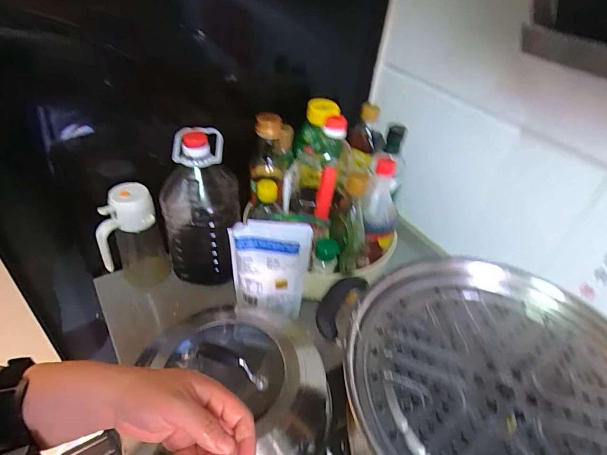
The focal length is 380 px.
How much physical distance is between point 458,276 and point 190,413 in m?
0.311

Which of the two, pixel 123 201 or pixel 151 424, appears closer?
pixel 151 424

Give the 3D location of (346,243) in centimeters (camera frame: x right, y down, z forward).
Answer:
(6.4, 2.4, 56.7)

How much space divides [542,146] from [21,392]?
2.152 ft

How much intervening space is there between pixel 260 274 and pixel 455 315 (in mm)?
284

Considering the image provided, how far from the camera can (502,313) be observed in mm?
409

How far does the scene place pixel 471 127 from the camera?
590 mm

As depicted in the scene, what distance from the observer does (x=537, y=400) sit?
0.339 metres

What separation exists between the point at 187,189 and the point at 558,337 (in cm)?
51.7

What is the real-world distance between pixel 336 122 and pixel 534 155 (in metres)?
0.285

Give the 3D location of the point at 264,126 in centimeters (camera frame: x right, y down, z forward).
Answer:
(-6.1, -16.1, 60.1)

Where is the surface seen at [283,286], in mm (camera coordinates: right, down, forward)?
(-30, 91, 581)

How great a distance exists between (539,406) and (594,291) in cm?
29.2

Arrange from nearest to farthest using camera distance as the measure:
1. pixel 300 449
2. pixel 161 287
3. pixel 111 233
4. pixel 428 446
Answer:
1. pixel 428 446
2. pixel 300 449
3. pixel 111 233
4. pixel 161 287

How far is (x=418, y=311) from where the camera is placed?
15.71 inches

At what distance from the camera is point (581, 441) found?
31.4 centimetres

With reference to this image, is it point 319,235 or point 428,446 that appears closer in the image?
point 428,446

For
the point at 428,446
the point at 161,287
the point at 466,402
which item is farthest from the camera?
the point at 161,287

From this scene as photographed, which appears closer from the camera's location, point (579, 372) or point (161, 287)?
point (579, 372)

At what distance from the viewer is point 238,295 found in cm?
61.1

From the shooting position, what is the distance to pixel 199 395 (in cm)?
32.0

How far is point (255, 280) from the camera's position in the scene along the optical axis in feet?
1.882

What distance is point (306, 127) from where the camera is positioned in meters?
0.654
